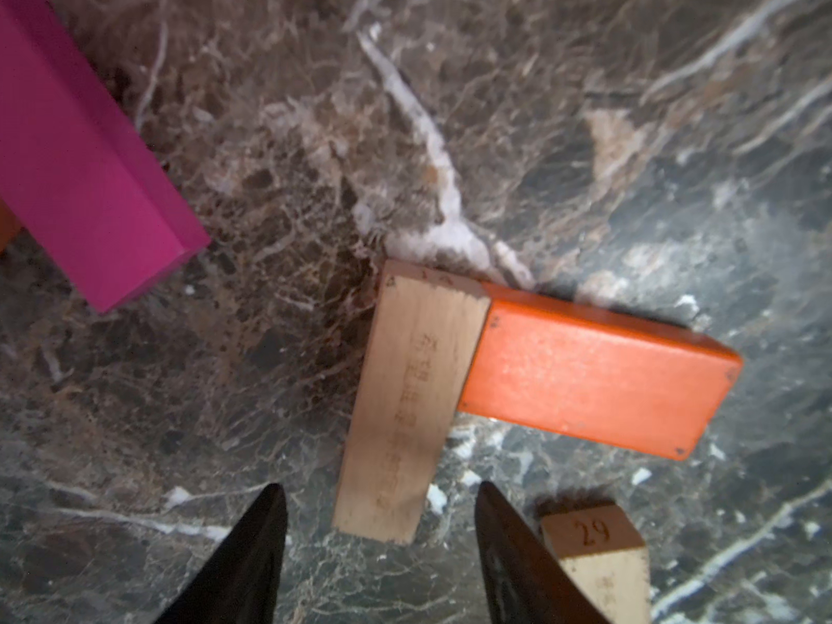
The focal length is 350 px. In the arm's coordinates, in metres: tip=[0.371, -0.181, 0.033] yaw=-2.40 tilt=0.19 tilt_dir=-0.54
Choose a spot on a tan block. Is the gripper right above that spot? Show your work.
Tan block: at (410, 400)
Where the gripper would land: (378, 491)
Offset right in the image ≈ 0.009 m
Offset up in the image ≈ 0.027 m
Image right, in the arm's axes = (cos(yaw), sin(yaw)) = (cos(-2.40), sin(-2.40)) = (-0.737, -0.675)
Image up, in the arm's axes = (-sin(yaw), cos(yaw)) = (0.675, -0.737)
Move = offset right · image right + offset up · image up = 0.009 · (-0.737, -0.675) + 0.027 · (0.675, -0.737) = (0.012, -0.026) m
New position = tip + move = (0.371, -0.181) + (0.012, -0.026) = (0.383, -0.207) m
Distance to move = √(0.012² + (-0.026)²) = 0.029 m
Lined up (within 0.02 m)? 0.029 ≥ 0.02, so no
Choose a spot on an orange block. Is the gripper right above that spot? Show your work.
Orange block: at (595, 372)
Where the gripper would land: (378, 491)
Offset right in the image ≈ 0.053 m
Offset up in the image ≈ 0.036 m
Image right, in the arm's axes = (cos(yaw), sin(yaw)) = (cos(-2.40), sin(-2.40)) = (-0.737, -0.675)
Image up, in the arm's axes = (-sin(yaw), cos(yaw)) = (0.675, -0.737)
Move = offset right · image right + offset up · image up = 0.053 · (-0.737, -0.675) + 0.036 · (0.675, -0.737) = (-0.015, -0.062) m
New position = tip + move = (0.371, -0.181) + (-0.015, -0.062) = (0.356, -0.243) m
Distance to move = √((-0.015)² + (-0.062)²) = 0.064 m
Lined up (within 0.02 m)? 0.064 ≥ 0.02, so no
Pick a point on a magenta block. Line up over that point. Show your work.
Magenta block: at (43, 146)
Where the gripper would land: (378, 491)
Offset right in the image ≈ -0.070 m
Offset up in the image ≈ 0.084 m
Image right, in the arm's axes = (cos(yaw), sin(yaw)) = (cos(-2.40), sin(-2.40)) = (-0.737, -0.675)
Image up, in the arm's axes = (-sin(yaw), cos(yaw)) = (0.675, -0.737)
Move = offset right · image right + offset up · image up = -0.070 · (-0.737, -0.675) + 0.084 · (0.675, -0.737) = (0.108, -0.015) m
New position = tip + move = (0.371, -0.181) + (0.108, -0.015) = (0.479, -0.196) m
Distance to move = √(0.108² + (-0.015)²) = 0.109 m
Already lined up (within 0.02 m)? 0.109 ≥ 0.02, so no
